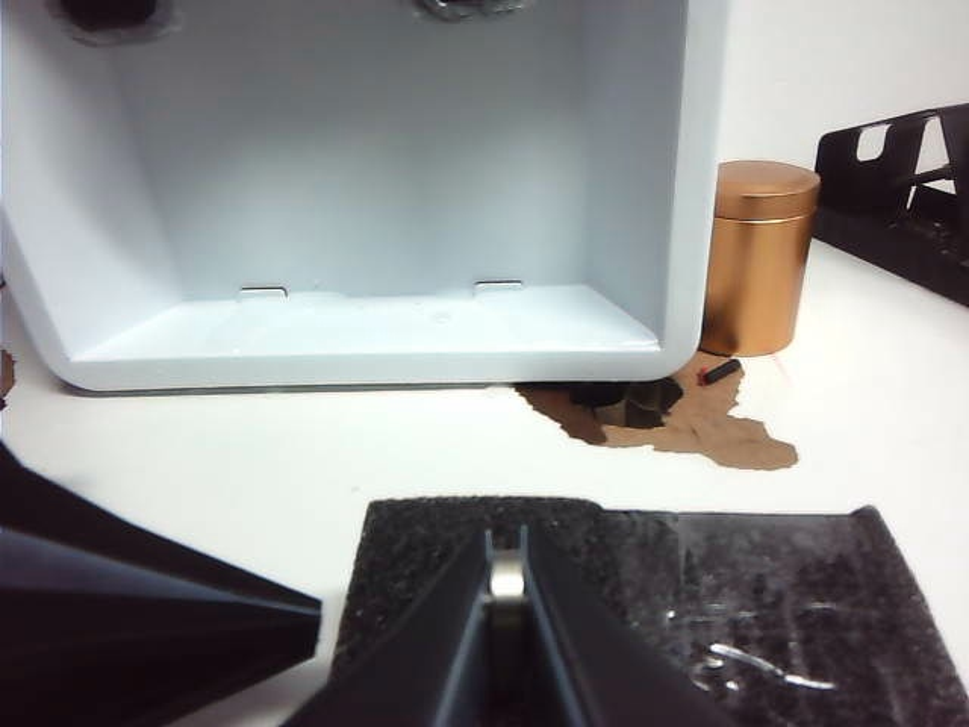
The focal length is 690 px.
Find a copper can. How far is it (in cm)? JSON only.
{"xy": [765, 197], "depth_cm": 23.7}
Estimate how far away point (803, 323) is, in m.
0.29
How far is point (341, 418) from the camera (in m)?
0.25
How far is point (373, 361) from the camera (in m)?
0.26
